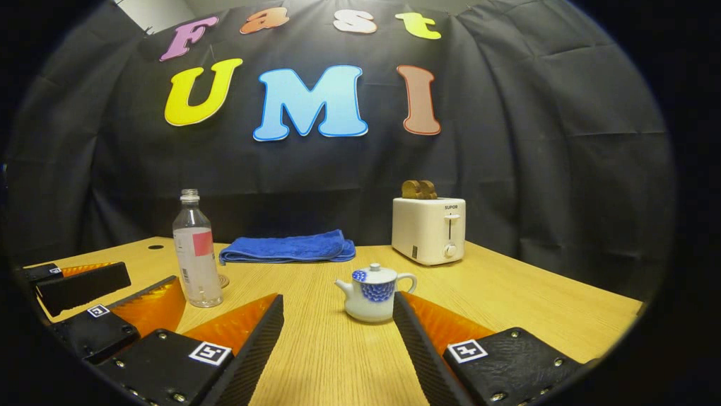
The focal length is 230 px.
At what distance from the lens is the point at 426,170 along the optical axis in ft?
2.322

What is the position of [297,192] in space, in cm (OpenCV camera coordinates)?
(-18.5, -3.6, 64.3)

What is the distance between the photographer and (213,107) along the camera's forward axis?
561mm

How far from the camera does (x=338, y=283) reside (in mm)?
289

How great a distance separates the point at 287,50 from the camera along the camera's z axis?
0.598 m

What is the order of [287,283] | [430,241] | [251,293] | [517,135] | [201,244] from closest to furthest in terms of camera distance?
[201,244] < [251,293] < [287,283] < [430,241] < [517,135]

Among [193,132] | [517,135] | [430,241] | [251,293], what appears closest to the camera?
[251,293]

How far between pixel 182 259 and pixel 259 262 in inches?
10.52

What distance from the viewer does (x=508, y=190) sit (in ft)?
2.119

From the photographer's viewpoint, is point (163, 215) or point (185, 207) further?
point (163, 215)

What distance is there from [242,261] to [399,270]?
14.76 inches

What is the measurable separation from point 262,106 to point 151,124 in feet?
1.485

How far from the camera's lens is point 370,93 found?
2.157 feet

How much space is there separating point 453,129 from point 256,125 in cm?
66.3

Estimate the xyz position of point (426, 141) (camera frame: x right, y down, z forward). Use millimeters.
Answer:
(222, -227, 704)

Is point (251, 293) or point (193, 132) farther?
point (193, 132)

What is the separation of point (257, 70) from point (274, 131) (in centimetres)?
28.0

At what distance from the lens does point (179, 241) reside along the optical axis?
23.8cm

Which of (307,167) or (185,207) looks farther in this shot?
(307,167)

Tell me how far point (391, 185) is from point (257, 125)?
0.465m

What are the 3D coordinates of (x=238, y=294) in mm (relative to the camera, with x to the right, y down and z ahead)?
(-207, 184, 323)

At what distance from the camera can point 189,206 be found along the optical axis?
0.258 metres

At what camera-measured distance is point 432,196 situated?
544 millimetres
